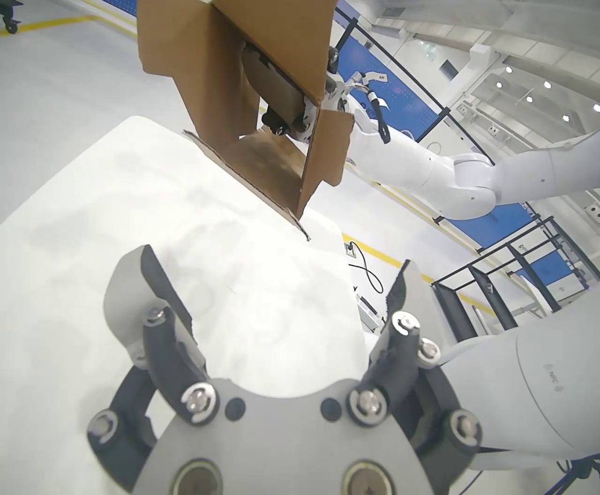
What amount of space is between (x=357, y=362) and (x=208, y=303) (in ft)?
0.977

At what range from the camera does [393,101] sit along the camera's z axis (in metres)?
2.490

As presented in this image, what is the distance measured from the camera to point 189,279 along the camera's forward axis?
0.330m

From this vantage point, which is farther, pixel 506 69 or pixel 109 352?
pixel 506 69

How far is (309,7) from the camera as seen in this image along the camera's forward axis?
0.089m

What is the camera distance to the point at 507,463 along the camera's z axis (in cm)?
31.1

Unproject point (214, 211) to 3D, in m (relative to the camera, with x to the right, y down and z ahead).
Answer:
(-0.141, -0.079, 0.438)

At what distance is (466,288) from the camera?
2566mm

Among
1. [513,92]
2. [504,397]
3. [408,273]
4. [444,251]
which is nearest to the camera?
[408,273]

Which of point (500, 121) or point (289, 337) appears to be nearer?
point (289, 337)

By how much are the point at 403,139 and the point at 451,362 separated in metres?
0.458

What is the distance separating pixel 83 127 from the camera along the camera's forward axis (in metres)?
1.125

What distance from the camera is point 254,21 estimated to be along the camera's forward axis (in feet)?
0.333

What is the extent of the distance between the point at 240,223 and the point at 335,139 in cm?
35.4

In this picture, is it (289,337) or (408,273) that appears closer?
(408,273)

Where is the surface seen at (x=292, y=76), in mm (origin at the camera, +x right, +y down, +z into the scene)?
(3, -93, 115)

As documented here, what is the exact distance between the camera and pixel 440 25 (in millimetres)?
3959

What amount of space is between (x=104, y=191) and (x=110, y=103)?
5.137 feet

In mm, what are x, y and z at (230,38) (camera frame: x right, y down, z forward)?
(-35, -133, 132)

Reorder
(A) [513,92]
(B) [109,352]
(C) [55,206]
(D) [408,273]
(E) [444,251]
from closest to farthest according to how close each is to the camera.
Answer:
(D) [408,273] < (B) [109,352] < (C) [55,206] < (E) [444,251] < (A) [513,92]

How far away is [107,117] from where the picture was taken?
1255 mm

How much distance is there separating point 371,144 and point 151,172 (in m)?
0.382

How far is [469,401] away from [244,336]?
0.426 m
